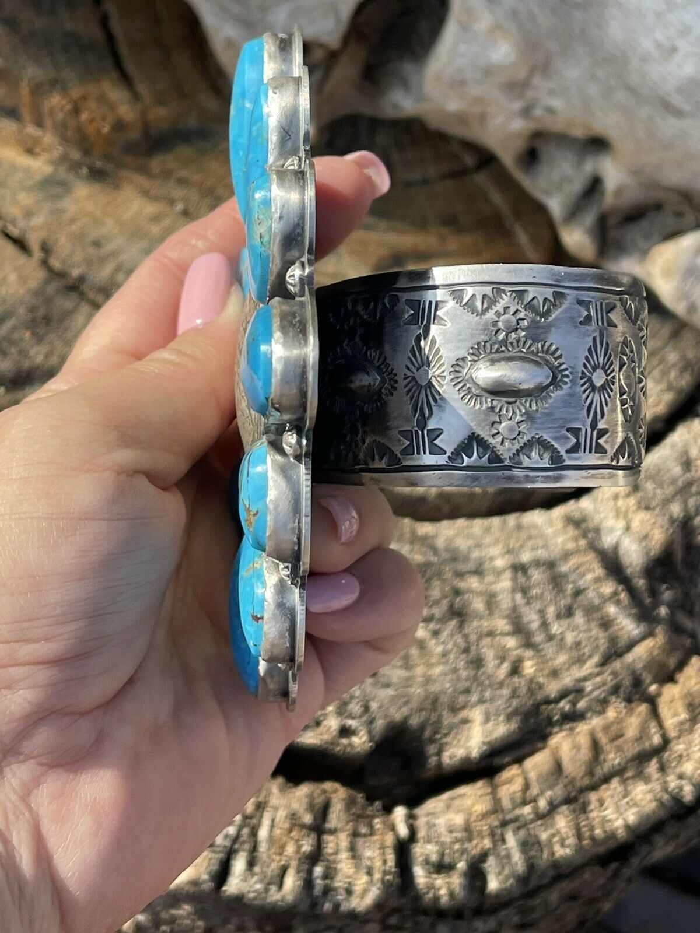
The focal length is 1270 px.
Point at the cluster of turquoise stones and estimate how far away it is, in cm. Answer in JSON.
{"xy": [252, 351], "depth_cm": 18.3}
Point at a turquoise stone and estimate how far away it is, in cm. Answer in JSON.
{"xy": [244, 115], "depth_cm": 21.0}
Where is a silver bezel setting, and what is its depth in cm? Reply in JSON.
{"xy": [287, 369], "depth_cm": 17.8}
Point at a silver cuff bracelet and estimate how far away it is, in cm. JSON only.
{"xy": [398, 372], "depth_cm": 20.8}
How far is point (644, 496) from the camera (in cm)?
28.5
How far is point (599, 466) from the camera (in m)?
0.212
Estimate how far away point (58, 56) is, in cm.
30.1
